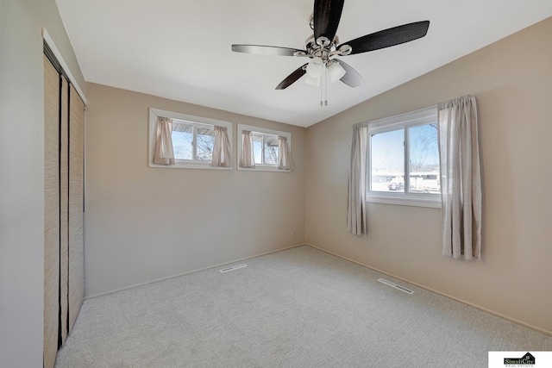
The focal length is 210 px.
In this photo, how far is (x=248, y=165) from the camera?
361 cm

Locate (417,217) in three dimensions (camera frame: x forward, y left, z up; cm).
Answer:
(276, -187, -45)

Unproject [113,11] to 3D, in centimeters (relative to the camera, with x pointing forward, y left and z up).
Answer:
(159, 124, 132)

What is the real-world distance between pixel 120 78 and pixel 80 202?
1446mm

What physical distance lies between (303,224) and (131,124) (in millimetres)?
3438

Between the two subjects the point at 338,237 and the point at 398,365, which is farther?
the point at 338,237

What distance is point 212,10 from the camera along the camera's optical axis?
1.64 metres

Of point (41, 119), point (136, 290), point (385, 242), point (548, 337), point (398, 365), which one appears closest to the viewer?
point (41, 119)

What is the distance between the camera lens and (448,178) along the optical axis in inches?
93.7

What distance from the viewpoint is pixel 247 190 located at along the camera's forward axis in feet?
12.0

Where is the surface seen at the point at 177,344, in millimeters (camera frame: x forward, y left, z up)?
(1731, 821, -1334)

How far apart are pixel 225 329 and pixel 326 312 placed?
1.02m

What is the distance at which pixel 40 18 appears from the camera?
1.23m

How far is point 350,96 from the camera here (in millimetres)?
3156

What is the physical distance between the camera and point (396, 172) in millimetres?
3059

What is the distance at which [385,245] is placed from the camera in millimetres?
3080

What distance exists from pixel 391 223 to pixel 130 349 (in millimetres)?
3236

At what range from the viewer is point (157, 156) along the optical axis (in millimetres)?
2764

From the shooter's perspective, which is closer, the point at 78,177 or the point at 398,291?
the point at 78,177

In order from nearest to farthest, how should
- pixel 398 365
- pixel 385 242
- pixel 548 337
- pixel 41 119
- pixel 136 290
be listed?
pixel 41 119, pixel 398 365, pixel 548 337, pixel 136 290, pixel 385 242

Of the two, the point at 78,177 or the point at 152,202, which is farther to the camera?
the point at 152,202

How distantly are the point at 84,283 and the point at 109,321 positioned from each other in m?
0.69

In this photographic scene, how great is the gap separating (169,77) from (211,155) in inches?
47.0
